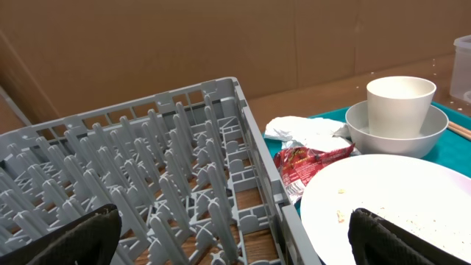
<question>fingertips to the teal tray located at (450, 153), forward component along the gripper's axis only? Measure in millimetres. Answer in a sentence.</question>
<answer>The gripper's remaining advance to be level with the teal tray located at (450, 153) is 199 mm.</answer>
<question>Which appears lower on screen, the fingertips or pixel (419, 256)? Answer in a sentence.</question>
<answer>In the picture, pixel (419, 256) appears lower than the fingertips.</answer>
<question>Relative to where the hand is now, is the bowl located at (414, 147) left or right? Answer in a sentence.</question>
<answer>Measured against the claw, the bowl located at (414, 147) lies right.</answer>
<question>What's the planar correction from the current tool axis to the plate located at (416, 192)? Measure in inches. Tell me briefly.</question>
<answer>Shift 8.0 in to the right and 4.2 in down.</answer>
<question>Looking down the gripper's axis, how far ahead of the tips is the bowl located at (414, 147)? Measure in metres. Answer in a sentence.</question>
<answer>In the gripper's forward direction, the gap from the tips to the bowl located at (414, 147) measures 0.181 m.</answer>
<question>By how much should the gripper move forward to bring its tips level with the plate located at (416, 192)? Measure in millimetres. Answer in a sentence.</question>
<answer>The axial distance from the jaws to the plate located at (416, 192) is 141 mm.</answer>
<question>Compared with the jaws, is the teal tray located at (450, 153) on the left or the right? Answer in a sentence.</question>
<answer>In this image, the teal tray located at (450, 153) sits on the gripper's right.</answer>
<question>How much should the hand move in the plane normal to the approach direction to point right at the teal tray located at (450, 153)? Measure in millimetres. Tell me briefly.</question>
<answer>You'd move 283 mm to the right and 89 mm down.</answer>
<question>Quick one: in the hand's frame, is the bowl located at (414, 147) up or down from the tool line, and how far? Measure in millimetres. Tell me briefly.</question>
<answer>Move 70 mm down.</answer>
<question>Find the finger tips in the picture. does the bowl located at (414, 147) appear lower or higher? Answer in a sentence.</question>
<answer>In the picture, the bowl located at (414, 147) appears higher than the finger tips.</answer>
